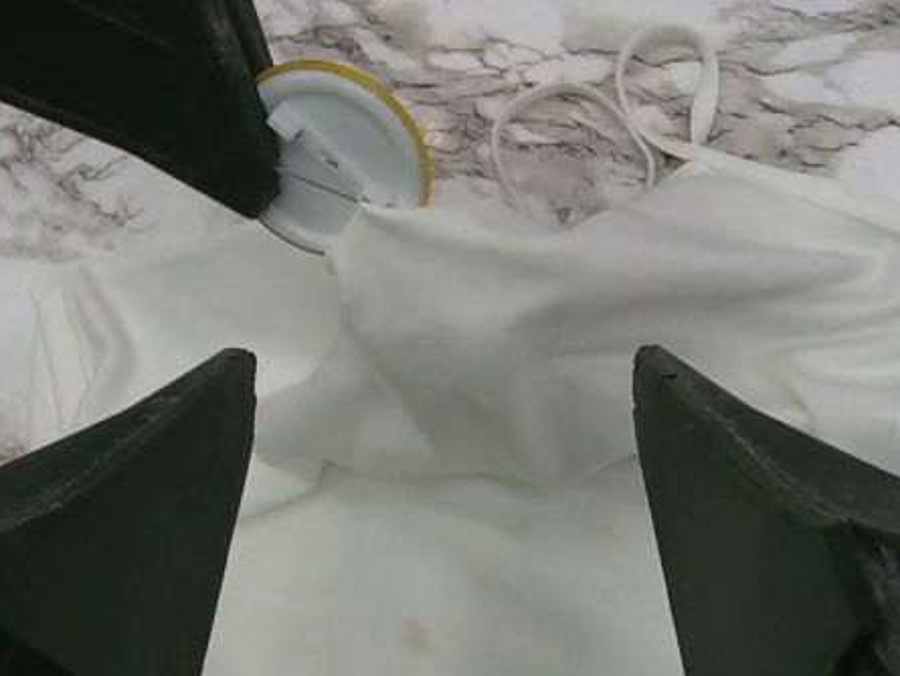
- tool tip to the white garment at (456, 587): 12.6 centimeters
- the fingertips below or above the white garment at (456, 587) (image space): above
